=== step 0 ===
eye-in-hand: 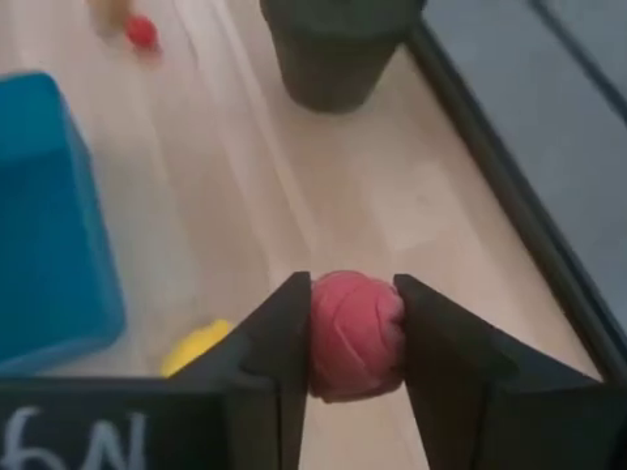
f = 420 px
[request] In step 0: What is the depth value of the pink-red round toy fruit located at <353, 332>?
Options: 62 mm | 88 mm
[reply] 88 mm
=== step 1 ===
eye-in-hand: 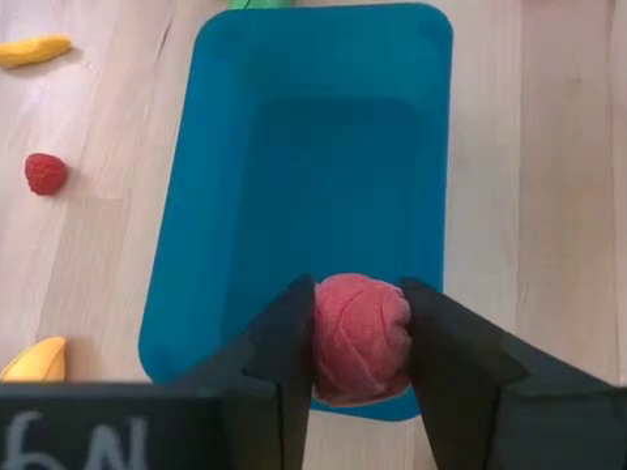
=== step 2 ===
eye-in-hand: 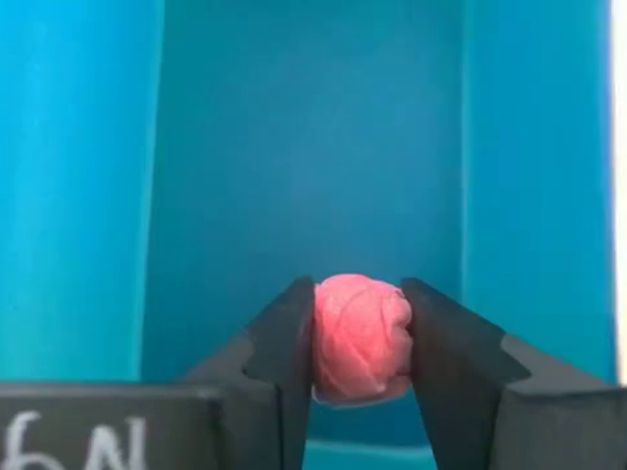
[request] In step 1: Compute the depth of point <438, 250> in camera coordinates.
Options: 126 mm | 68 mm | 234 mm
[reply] 234 mm
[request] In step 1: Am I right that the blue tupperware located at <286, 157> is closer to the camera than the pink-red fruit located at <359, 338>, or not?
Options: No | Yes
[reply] No
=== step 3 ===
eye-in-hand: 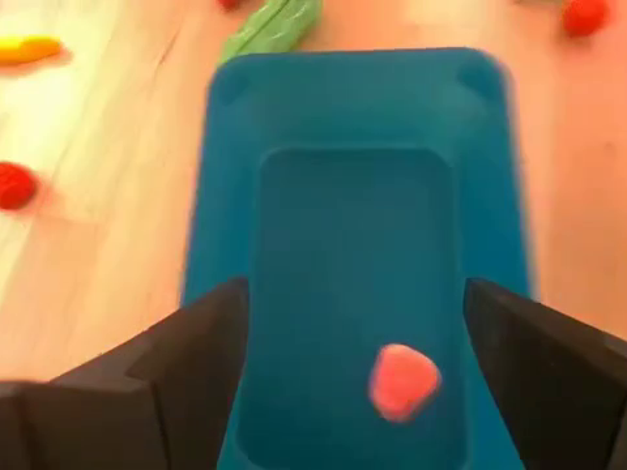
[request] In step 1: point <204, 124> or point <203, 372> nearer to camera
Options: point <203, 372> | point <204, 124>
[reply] point <203, 372>
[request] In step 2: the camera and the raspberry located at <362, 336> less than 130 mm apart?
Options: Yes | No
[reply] Yes
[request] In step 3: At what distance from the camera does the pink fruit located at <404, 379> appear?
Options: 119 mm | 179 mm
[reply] 179 mm
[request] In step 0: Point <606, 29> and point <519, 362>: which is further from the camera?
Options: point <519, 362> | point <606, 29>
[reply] point <606, 29>
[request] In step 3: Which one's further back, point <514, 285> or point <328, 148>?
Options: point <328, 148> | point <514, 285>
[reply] point <328, 148>
